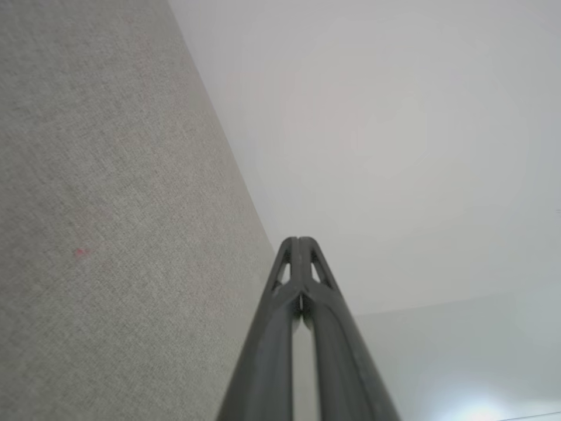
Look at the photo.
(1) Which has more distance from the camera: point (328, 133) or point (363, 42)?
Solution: point (328, 133)
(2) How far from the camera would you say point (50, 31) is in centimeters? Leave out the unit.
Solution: 17.7
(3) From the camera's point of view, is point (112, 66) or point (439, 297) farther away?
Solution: point (439, 297)
